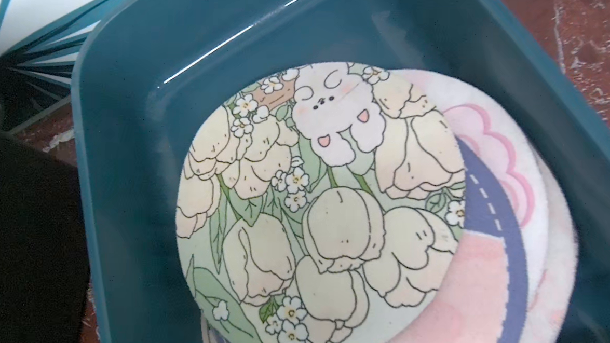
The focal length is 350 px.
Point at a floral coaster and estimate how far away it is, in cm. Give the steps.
Position in the image: (320, 197)
Opposite edges: (176, 227), (463, 202)
Size in the image = sqrt((463 - 176)^2 + (227 - 202)^2) = 288 px
Actual size ≈ 17.8 cm
Distance = focal length * actual size / size in the image = 350 * 17.8 / 288 = 21.6 cm
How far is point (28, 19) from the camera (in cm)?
31.5
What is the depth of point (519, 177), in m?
0.174
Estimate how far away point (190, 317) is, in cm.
24.2
